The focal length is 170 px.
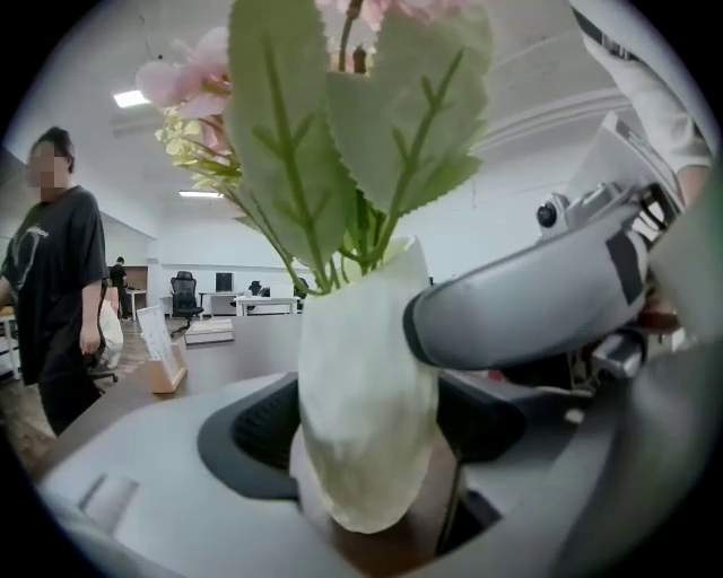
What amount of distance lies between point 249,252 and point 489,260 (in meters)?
5.330

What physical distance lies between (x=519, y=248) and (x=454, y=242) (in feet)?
3.049

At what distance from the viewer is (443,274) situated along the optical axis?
252.5cm

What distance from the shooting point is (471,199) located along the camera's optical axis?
2.073 metres

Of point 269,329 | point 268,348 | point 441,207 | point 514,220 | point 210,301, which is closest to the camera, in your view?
point 268,348

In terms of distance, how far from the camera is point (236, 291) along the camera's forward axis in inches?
159.62

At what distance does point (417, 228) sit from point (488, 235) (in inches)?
51.75

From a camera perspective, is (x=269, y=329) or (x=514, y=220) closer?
(x=269, y=329)

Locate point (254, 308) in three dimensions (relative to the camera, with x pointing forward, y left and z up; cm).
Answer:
(430.1, 311.4, -56.2)

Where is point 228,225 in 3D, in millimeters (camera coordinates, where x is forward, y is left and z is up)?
(3723, 3683, 1725)

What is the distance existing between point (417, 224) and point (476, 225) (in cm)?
112.9

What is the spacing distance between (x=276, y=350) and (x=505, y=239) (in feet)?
8.212

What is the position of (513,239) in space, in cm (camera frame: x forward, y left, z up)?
(164.0, -179.6, 59.6)

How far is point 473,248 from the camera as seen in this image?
209.8 centimetres

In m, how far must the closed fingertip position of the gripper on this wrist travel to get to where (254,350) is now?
0.461

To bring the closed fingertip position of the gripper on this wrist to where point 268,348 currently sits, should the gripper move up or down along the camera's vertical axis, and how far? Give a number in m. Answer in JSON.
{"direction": "down", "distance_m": 0.121}

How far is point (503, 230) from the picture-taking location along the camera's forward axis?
5.716 feet

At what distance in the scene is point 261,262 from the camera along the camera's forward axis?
4319mm

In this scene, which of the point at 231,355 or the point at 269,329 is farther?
the point at 269,329

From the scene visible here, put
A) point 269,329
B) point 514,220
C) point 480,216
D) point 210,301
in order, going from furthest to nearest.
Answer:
point 210,301 → point 480,216 → point 514,220 → point 269,329

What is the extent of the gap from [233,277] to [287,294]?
2970mm

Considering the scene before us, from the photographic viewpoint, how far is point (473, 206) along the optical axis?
2031 millimetres

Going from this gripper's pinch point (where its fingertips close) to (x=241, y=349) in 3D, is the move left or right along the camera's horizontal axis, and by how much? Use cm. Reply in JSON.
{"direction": "left", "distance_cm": 36.4}

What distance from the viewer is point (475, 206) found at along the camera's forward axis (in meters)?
2.011

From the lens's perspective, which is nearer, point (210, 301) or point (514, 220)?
point (514, 220)

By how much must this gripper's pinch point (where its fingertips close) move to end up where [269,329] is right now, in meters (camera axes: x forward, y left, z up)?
(0.547, 0.414, -0.118)

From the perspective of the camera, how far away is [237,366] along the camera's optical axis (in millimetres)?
314
